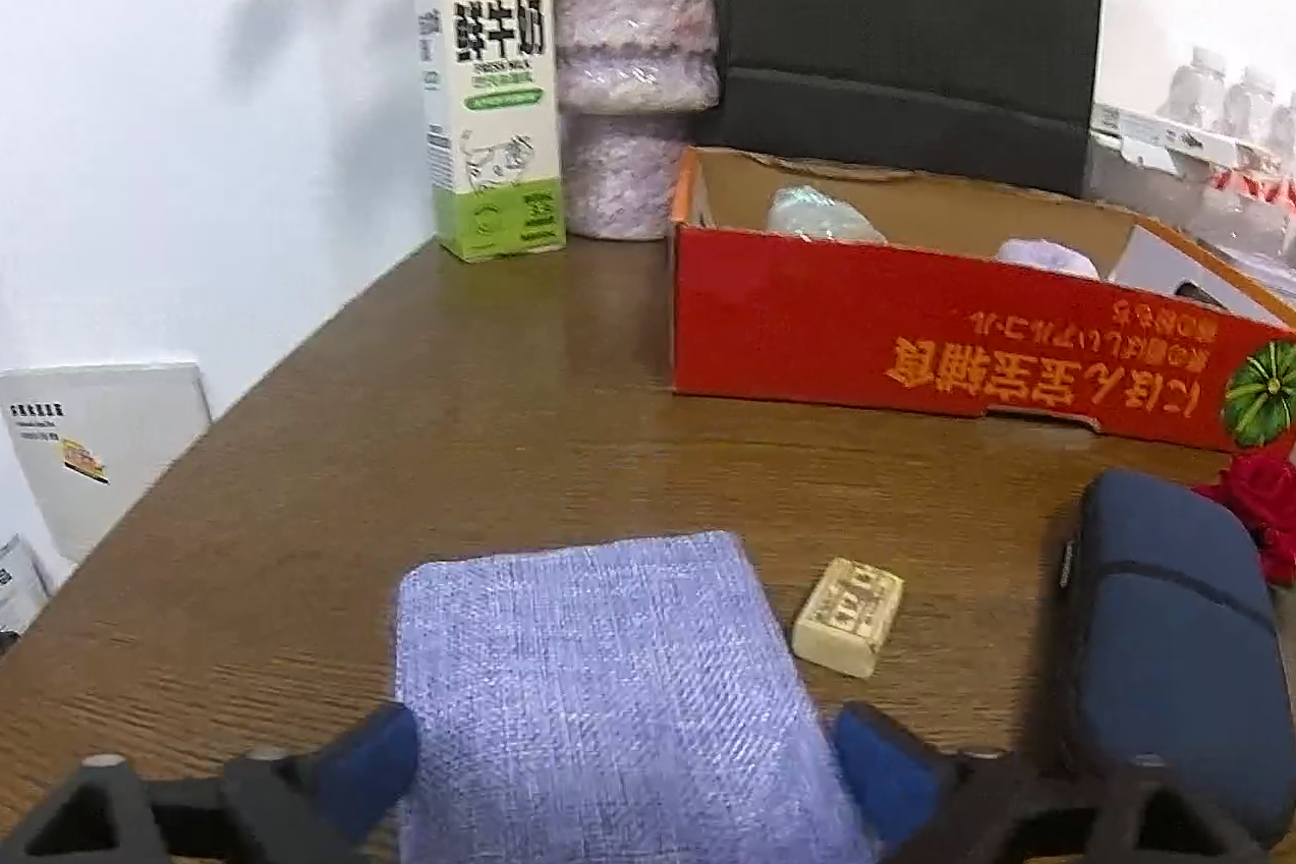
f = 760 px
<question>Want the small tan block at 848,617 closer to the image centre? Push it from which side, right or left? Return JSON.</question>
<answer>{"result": "right"}</answer>
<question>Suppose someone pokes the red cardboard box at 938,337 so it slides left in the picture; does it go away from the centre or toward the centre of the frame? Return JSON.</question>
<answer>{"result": "toward the centre"}</answer>
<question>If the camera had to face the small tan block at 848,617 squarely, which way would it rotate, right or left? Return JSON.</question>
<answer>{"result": "right"}</answer>
